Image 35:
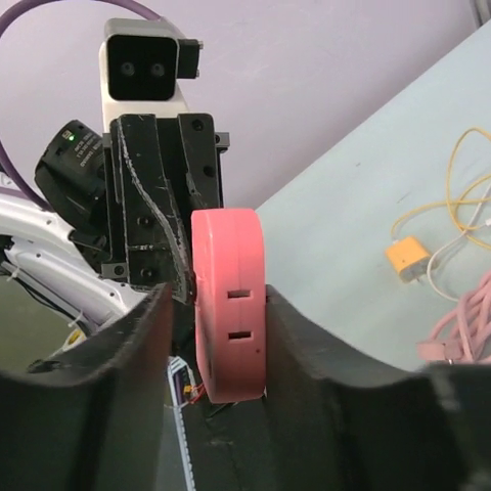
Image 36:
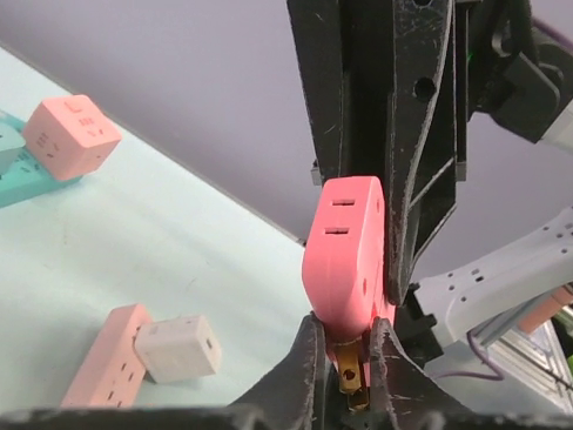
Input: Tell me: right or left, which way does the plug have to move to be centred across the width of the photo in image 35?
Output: left
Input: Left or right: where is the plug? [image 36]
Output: left
